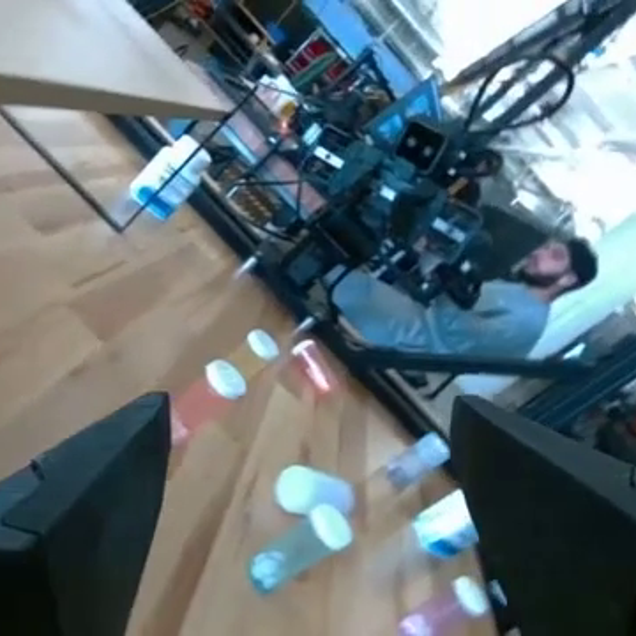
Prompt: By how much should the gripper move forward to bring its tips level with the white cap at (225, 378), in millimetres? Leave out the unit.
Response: 218

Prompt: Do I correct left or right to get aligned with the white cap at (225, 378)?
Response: left

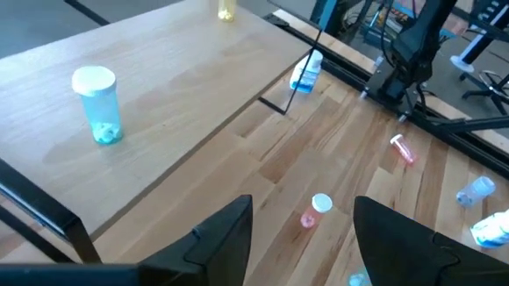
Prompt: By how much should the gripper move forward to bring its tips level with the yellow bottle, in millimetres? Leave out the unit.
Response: 376

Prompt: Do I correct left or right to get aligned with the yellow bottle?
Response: left

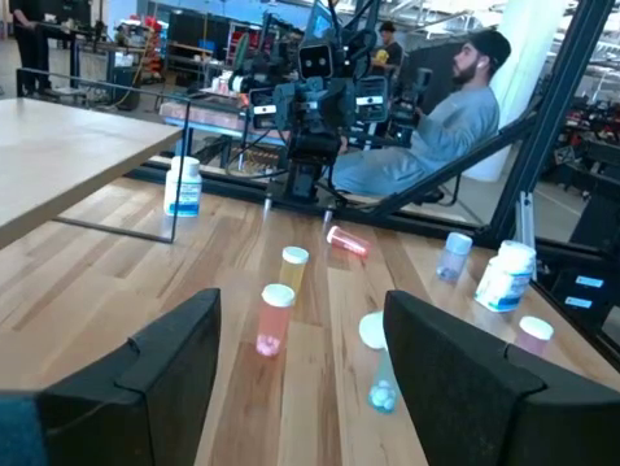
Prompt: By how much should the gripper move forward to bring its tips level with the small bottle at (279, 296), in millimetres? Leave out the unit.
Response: 213

